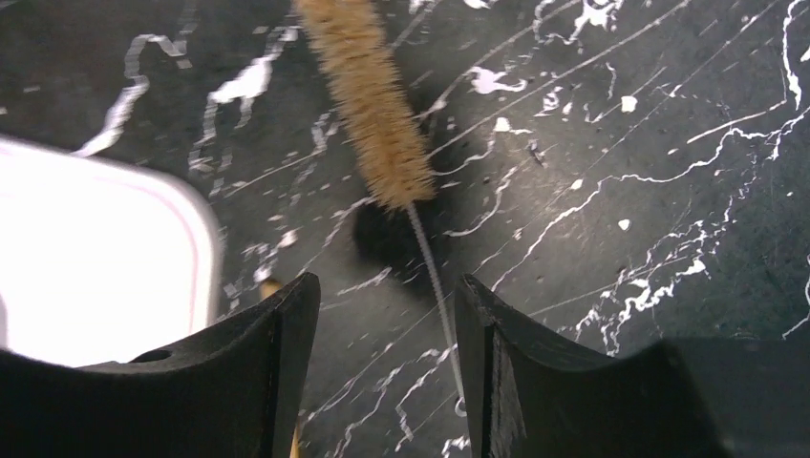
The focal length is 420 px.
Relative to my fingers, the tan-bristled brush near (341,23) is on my left.
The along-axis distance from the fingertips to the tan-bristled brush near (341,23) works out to 8.2 centimetres.
